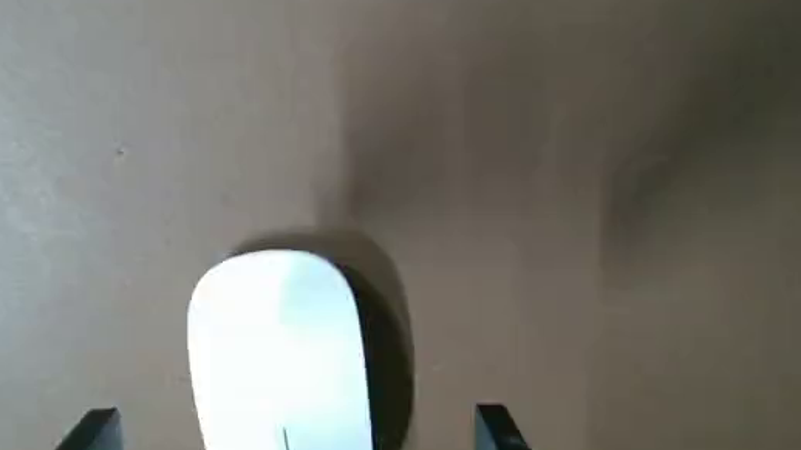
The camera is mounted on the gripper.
fingertips to the mouse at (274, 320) along approach axis: 4.4 cm
lateral move to align with the mouse: left by 1.2 cm
Fingers up or down in cam image for the mouse: up
